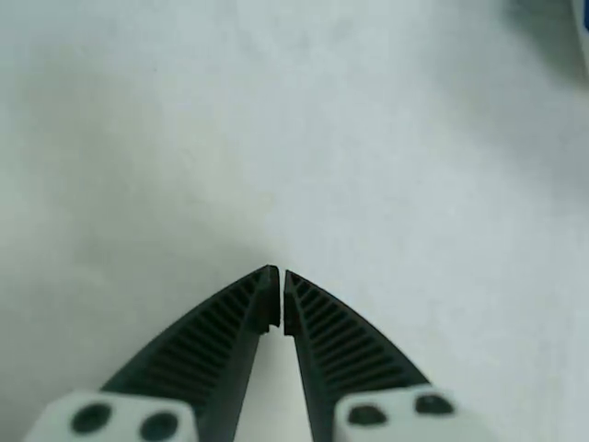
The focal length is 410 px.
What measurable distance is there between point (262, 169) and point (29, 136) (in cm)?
8.1

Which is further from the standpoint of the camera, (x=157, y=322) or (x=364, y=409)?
(x=157, y=322)

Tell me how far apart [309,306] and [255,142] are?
62 mm

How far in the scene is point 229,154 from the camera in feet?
0.464

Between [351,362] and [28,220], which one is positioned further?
[28,220]

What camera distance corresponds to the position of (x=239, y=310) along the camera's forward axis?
0.351 ft

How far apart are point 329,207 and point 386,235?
0.84 inches

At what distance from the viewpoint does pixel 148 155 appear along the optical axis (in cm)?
14.1

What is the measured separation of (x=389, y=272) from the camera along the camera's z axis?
13.7cm

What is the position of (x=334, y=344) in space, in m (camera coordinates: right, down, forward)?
(0.007, 0.028, 0.095)

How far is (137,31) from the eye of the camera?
0.146 m

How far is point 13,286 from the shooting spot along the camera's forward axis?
0.137 meters

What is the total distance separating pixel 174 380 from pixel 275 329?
0.178 feet

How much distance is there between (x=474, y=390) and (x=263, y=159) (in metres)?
0.101

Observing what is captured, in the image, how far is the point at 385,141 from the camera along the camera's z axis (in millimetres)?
141

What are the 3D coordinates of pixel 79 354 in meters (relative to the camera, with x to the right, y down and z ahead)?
(-0.072, 0.043, 0.134)

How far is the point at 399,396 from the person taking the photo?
79mm

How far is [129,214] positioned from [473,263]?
0.115 m

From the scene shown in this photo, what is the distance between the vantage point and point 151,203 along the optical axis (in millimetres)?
140

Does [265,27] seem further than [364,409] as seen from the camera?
Yes

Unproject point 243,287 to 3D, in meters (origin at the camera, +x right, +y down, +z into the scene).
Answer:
(-0.017, 0.018, 0.116)
